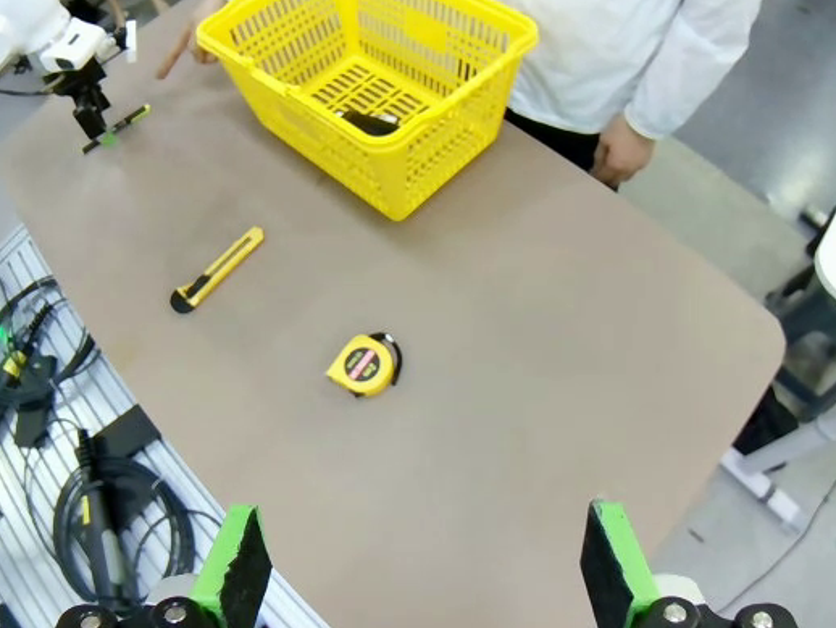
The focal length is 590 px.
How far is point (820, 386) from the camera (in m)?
1.493
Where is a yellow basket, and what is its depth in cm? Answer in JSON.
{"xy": [349, 33], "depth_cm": 78.0}
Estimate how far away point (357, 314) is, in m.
0.659
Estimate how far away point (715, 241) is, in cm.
174.5
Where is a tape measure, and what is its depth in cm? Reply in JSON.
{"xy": [367, 365], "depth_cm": 61.1}
